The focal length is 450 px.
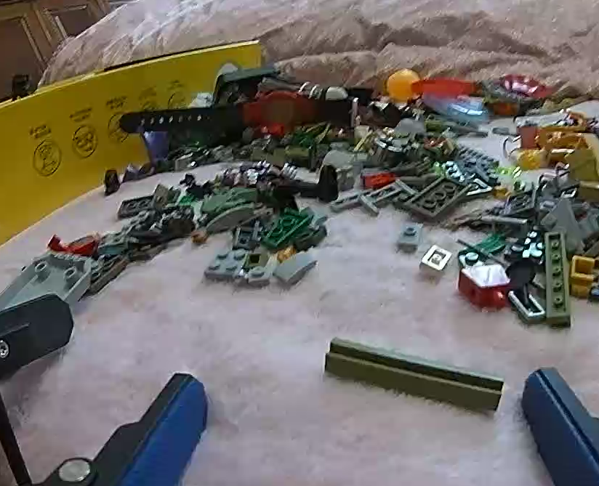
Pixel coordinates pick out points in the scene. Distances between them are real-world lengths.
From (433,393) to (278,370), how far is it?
0.045 m

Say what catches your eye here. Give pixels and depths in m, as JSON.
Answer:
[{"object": "olive bar", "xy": [411, 374], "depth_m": 0.110}]

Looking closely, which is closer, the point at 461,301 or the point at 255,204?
the point at 461,301

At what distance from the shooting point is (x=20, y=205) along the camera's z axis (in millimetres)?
285

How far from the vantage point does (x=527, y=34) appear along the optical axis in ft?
1.593

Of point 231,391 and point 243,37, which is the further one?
point 243,37

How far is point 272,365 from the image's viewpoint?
0.129 metres

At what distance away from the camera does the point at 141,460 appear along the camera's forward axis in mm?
80

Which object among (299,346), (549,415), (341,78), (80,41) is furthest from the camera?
(80,41)

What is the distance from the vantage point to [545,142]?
0.818ft

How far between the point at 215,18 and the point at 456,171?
68.2cm

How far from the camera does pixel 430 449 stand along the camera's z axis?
0.094 m

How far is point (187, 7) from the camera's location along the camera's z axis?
892 millimetres

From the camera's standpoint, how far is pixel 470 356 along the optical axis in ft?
0.391

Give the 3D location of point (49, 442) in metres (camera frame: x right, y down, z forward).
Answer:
(-0.078, 0.058, 0.110)

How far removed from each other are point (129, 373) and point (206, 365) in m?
0.027

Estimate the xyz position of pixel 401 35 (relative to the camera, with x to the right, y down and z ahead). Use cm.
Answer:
(13.1, -28.5, 55.0)

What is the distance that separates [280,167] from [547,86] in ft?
1.210
